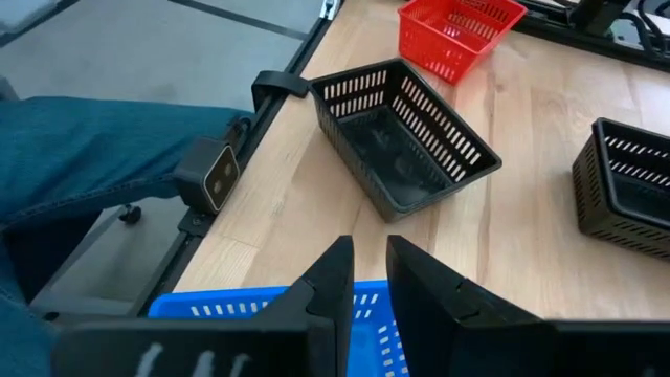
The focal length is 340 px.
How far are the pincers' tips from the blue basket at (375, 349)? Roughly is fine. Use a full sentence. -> The separation between the fingertips and the blue basket at (375, 349) measures 6 inches.
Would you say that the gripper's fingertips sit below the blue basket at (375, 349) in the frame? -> No.
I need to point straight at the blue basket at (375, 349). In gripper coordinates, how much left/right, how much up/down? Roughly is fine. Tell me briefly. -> Move 1 inch right and 5 inches down.
